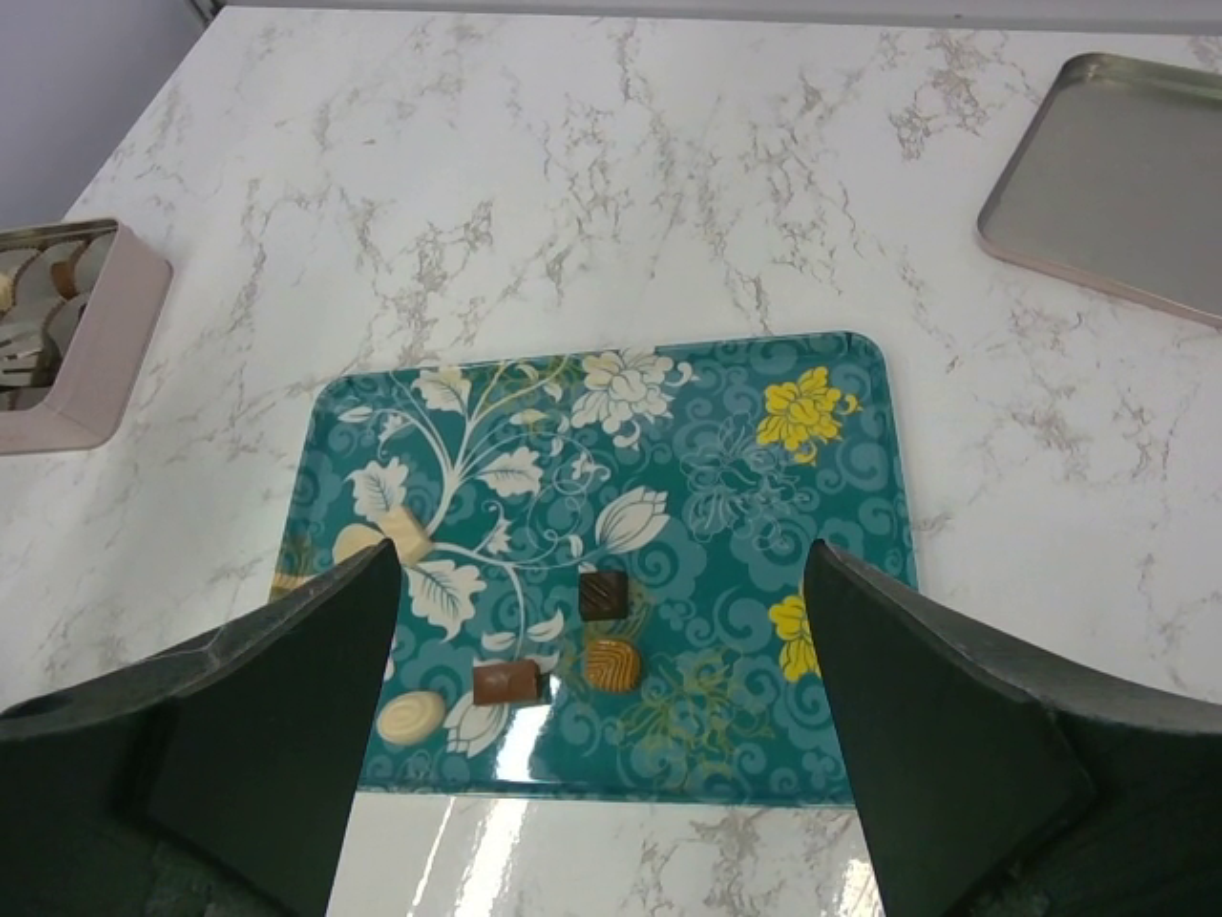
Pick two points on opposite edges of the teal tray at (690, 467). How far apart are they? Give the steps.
Real size ≈ 26.5 cm
Edges: (577, 356), (610, 796)
Apparent size = sqrt((610 - 577)^2 + (796 - 356)^2) = 441 px
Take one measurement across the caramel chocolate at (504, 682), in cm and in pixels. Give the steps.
Real size ≈ 3.6 cm
Edges: (474, 685), (539, 679)
Apparent size = sqrt((539 - 474)^2 + (685 - 679)^2) = 65 px
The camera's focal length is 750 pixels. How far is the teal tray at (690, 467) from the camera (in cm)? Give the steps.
Distance from the camera = focal length * real size / apparent size = 750 * 26.5 / 441 = 45.1 cm
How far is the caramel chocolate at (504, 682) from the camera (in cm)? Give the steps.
Distance from the camera = focal length * real size / apparent size = 750 * 3.6 / 65 = 41.5 cm
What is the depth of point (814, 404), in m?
0.448
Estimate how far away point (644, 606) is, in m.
0.418
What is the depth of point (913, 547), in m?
0.401
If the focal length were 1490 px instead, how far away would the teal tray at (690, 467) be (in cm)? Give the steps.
Distance from the camera = focal length * real size / apparent size = 1490 * 26.5 / 441 = 89.5 cm
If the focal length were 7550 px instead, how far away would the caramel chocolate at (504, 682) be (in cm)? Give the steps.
Distance from the camera = focal length * real size / apparent size = 7550 * 3.6 / 65 = 418.2 cm
